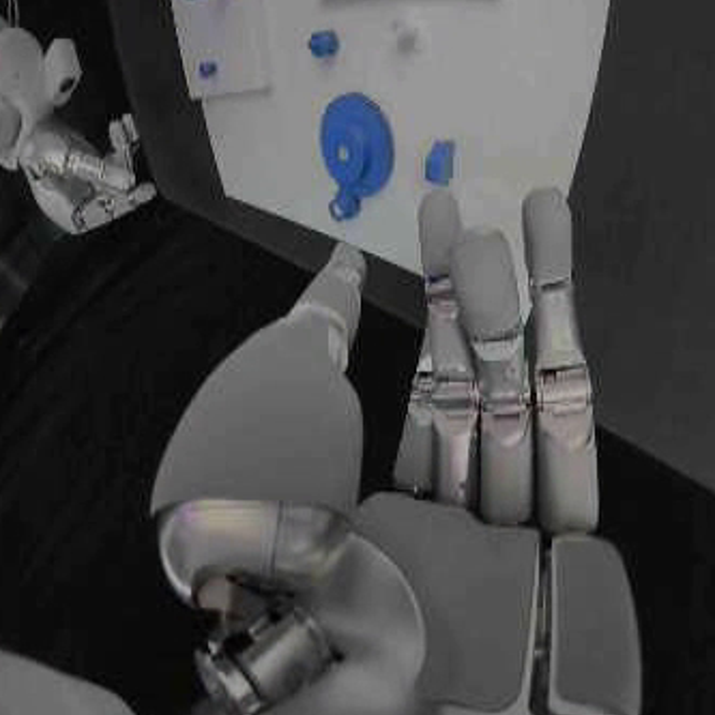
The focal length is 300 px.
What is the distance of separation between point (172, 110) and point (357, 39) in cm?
36.2

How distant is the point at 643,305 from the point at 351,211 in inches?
8.75

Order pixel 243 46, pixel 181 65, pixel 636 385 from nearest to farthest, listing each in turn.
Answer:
pixel 636 385
pixel 243 46
pixel 181 65

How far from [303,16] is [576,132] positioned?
0.19 metres

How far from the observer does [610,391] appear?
0.17 metres

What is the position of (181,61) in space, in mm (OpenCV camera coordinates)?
(-233, -292, 254)

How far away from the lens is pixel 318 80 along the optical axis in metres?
0.18

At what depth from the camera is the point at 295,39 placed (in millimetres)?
164

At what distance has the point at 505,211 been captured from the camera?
157 millimetres

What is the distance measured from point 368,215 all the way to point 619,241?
184mm

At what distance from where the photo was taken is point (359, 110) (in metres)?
0.16

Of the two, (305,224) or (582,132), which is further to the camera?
(305,224)

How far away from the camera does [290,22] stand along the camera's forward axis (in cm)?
15.5

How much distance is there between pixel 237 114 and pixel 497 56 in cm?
25.6

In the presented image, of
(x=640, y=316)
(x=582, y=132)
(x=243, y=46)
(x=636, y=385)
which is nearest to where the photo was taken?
(x=582, y=132)

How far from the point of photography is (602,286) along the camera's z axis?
5.61 inches

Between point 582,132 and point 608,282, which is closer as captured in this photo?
point 582,132

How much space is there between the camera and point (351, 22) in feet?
0.45

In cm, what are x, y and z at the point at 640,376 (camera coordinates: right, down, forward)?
(20.7, 1.6, 15.0)

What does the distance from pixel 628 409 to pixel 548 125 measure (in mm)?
189

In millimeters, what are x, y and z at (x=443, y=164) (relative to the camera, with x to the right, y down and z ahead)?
(46, -85, 140)

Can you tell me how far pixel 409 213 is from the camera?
202mm

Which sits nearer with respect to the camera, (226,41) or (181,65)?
(226,41)
